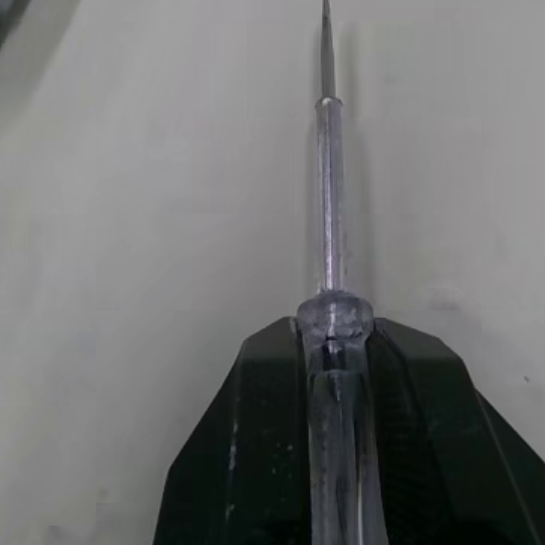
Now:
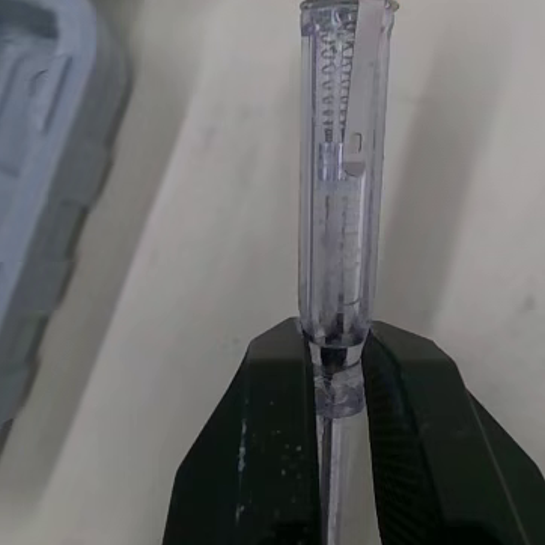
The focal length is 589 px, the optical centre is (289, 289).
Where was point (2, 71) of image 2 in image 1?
out of view
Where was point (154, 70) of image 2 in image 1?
out of view
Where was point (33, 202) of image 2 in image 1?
out of view
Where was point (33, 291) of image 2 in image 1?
out of view
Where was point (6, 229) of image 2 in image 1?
out of view
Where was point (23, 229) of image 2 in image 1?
out of view
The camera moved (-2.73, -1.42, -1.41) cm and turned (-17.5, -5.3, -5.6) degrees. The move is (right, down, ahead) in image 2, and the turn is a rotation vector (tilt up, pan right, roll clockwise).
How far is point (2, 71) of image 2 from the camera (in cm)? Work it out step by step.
Match in image 1: out of view, so can't triangulate
Depth: about 12.7 cm
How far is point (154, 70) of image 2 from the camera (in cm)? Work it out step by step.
Match in image 1: out of view, so can't triangulate
Depth: about 12.8 cm
